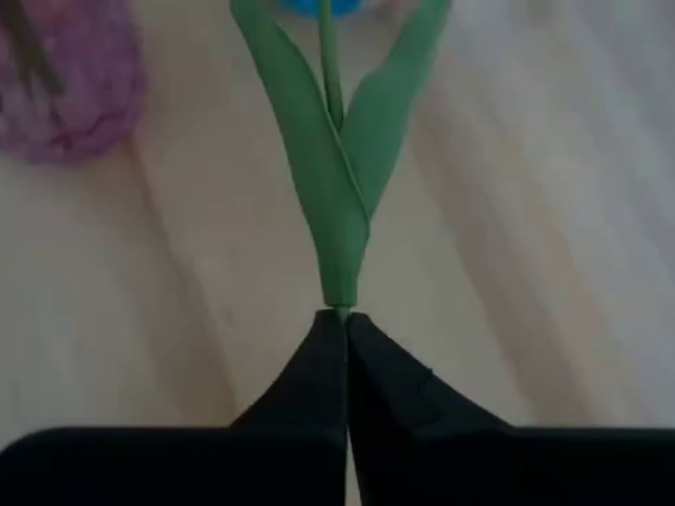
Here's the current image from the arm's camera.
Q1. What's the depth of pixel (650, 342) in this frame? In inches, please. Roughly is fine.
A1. Close to 8 in.

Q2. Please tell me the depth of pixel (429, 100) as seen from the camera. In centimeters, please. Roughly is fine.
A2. Estimated at 21 cm.

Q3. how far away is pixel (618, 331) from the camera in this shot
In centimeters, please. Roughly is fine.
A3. Estimated at 21 cm.

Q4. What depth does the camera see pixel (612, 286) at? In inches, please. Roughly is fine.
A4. Looks like 8 in.

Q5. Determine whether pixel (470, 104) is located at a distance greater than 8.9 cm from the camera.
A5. Yep

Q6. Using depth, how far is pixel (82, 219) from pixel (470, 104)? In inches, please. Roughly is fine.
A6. It's about 7 in.

